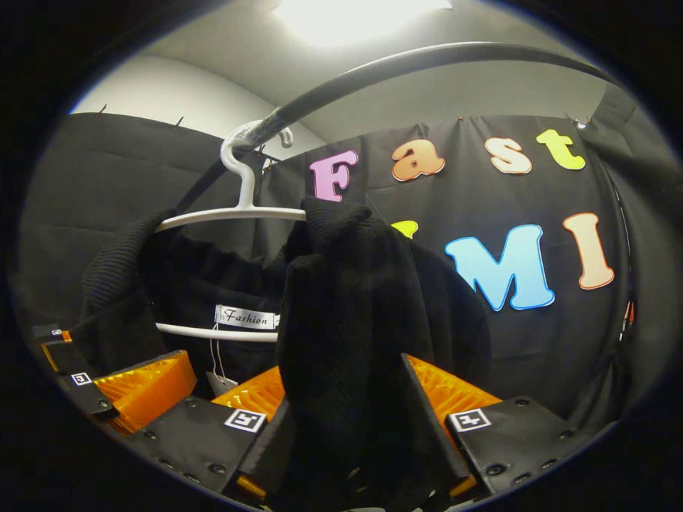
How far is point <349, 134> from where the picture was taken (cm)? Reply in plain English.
Somewhere near 253.2 centimetres.

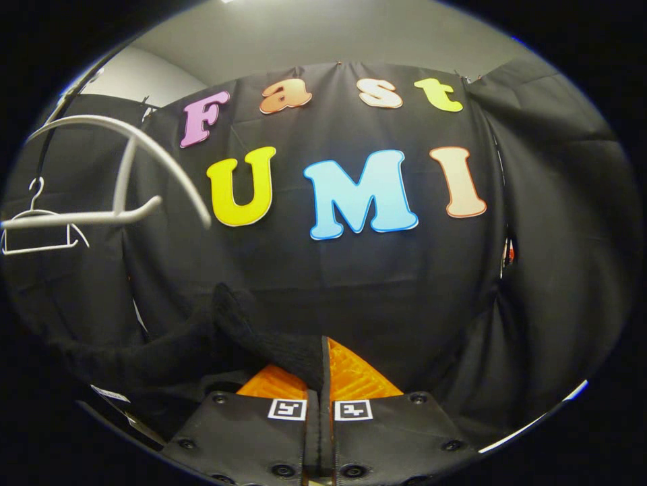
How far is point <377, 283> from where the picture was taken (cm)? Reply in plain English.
Somewhere near 63.5 centimetres.

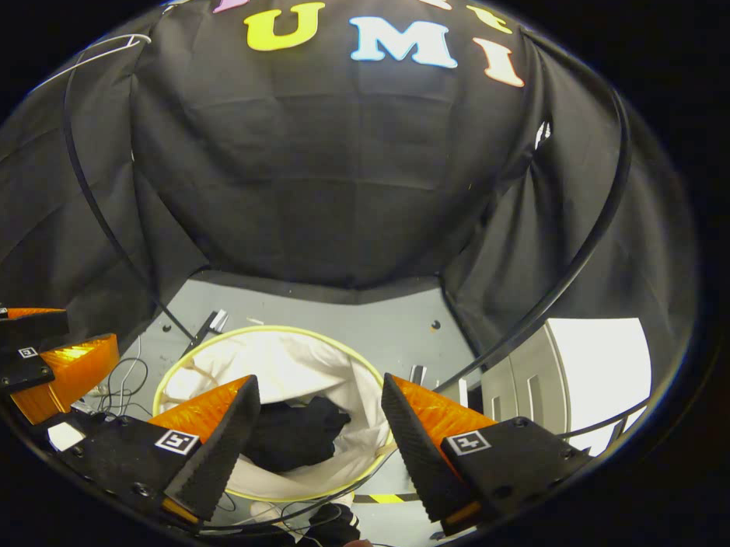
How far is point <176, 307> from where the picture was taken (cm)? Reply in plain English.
Somewhere near 80.2 centimetres.

